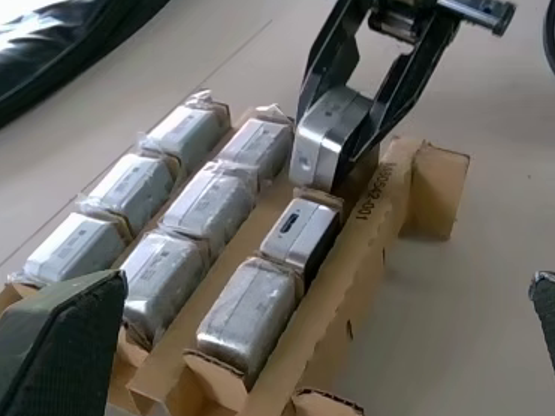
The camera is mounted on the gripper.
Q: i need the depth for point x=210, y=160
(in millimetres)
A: Maybe 290 millimeters.
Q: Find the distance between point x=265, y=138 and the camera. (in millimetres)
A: 296 millimeters from the camera.
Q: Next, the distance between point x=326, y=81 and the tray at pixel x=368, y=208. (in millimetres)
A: They're about 59 millimeters apart.
